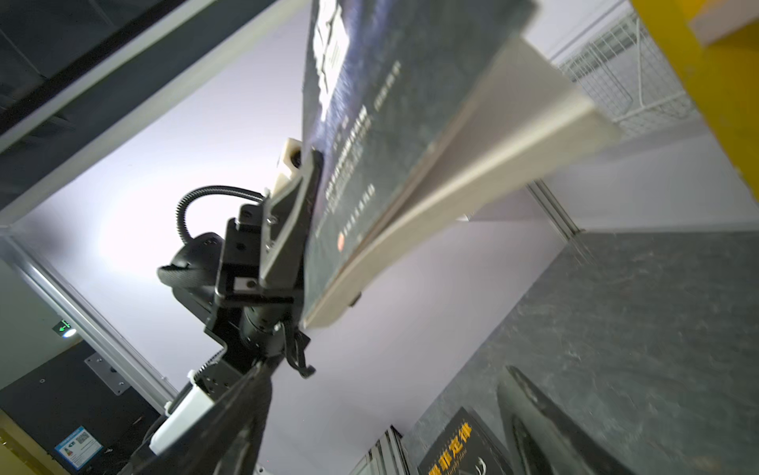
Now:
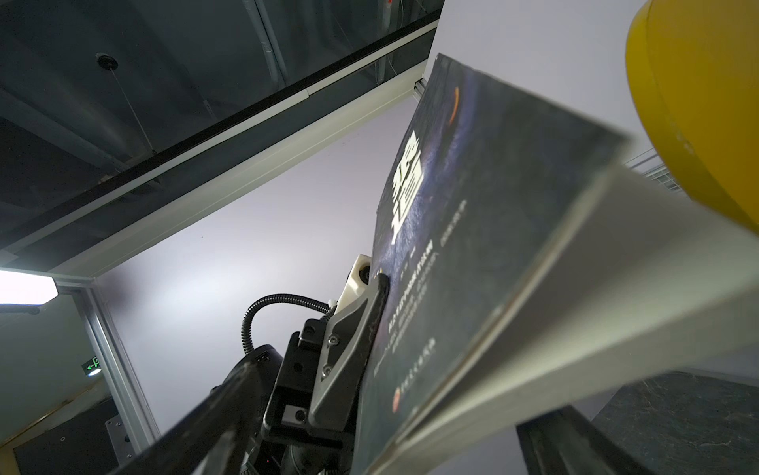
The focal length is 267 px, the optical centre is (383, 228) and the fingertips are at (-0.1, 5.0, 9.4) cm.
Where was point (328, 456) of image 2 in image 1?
[281, 313]
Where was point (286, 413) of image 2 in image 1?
[237, 284]
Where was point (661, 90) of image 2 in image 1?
out of view
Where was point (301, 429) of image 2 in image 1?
[254, 294]
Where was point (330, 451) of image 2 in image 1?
[283, 307]
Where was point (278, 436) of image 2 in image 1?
[233, 301]
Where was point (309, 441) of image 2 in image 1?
[263, 301]
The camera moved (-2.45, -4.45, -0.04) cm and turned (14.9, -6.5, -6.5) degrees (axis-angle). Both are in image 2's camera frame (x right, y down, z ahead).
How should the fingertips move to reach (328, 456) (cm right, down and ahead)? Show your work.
Match in image 1: (281, 313)
Lens distortion: small, but non-square pixels can throw off triangulation
Depth ~ 16.8 cm
Right of the camera ~ -3.5 cm
Down from the camera ~ 13.5 cm
Offset = (right, down, depth) - fingertips = (-3.5, 13.5, 16.8) - (-0.1, 5.0, 9.4) = (-3.4, 8.5, 7.4) cm
Would closing now pinch that exact spot? no
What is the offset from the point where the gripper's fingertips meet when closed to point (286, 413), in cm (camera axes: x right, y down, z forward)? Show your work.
Match in image 1: (237, 284)
Lens distortion: small, but non-square pixels can throw off triangulation
Depth ~ 15.4 cm
Right of the camera ~ -5.6 cm
Down from the camera ~ 10.0 cm
Offset = (right, down, depth) - fingertips = (-5.6, 10.0, 15.4) - (-0.1, 5.0, 9.4) = (-5.5, 5.0, 6.0) cm
Would closing now pinch that exact spot? no
